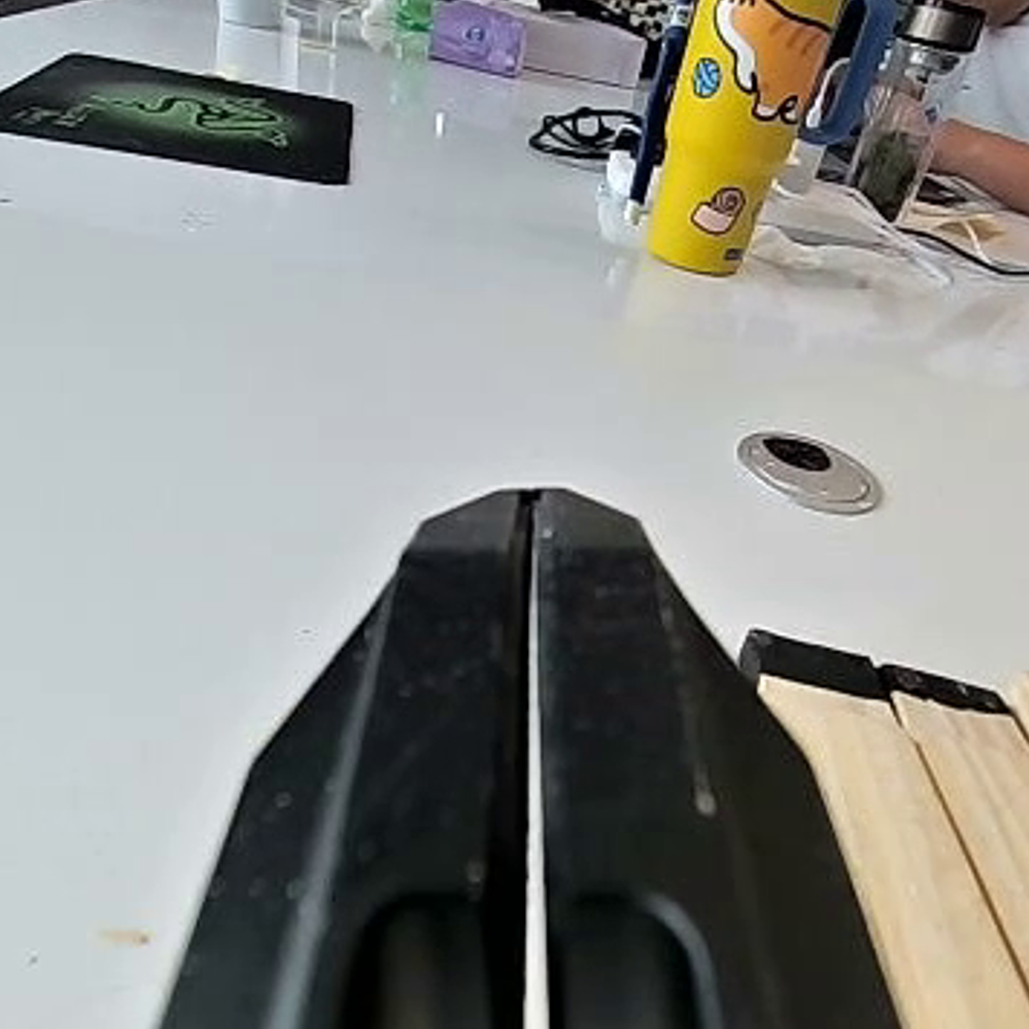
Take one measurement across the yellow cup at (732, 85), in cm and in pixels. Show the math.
Physical span: about 8.0 cm
Opposite edges: (681, 74), (808, 102)
Span in the image = sqrt((808 - 681)^2 + (102 - 74)^2) = 130 px
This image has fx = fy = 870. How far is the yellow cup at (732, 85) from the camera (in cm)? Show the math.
Depth = focal length * physical span / span in the image = 870 * 8.0 / 130 = 53.5 cm
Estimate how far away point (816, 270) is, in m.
0.66
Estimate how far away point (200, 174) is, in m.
0.56
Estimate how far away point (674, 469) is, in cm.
34.6
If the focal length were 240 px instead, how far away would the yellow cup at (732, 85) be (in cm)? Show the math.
Depth = focal length * physical span / span in the image = 240 * 8.0 / 130 = 14.8 cm
